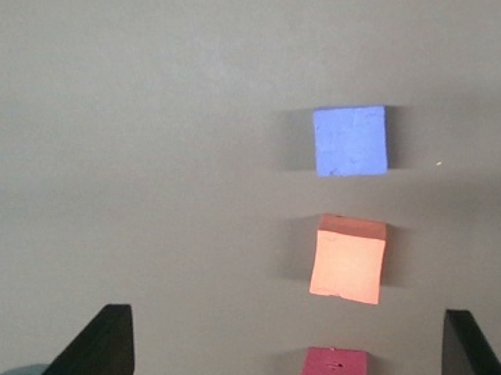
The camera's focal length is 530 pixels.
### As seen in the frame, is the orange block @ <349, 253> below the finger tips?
No.

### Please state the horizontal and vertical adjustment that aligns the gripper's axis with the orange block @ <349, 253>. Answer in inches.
Move the gripper 1.3 inches to the right and 2.5 inches down.

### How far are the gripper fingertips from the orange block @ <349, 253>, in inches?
Approximately 12.0 inches.

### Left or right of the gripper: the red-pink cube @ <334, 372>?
My answer: right.

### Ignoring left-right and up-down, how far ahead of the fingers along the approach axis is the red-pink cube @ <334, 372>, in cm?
32.0 centimetres from the fingertips.

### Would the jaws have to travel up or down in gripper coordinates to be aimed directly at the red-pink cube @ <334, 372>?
It's down in the gripper's frame.

